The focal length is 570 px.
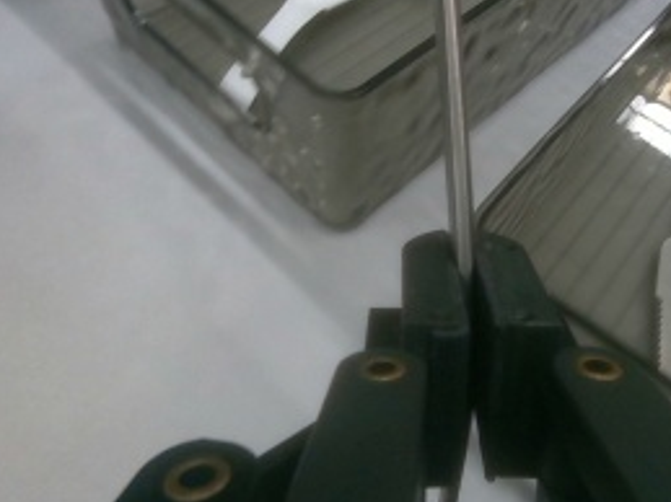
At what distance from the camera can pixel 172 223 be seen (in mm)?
222

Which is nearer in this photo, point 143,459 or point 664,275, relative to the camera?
point 143,459

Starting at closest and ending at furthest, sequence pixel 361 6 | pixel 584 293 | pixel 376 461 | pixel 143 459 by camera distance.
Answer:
pixel 376 461, pixel 143 459, pixel 584 293, pixel 361 6

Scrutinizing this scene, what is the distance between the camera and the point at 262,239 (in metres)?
0.219

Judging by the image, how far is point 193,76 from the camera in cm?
22.2

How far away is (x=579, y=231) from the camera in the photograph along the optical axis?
0.718ft

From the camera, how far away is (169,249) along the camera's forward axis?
217 millimetres

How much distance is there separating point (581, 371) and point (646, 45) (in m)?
0.169

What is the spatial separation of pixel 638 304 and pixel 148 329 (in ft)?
0.589

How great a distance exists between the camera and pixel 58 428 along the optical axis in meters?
0.188

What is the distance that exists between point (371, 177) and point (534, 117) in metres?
0.099

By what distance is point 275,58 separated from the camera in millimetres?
158

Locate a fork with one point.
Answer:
(449,84)

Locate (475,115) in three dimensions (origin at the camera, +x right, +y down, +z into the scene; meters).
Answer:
(0.059, -0.057, 0.231)

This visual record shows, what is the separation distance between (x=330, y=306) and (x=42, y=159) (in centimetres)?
12.9

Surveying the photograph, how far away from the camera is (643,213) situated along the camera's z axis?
0.732ft

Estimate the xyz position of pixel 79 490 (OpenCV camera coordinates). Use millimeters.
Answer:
(-75, 71, 179)

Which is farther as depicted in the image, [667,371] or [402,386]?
[667,371]
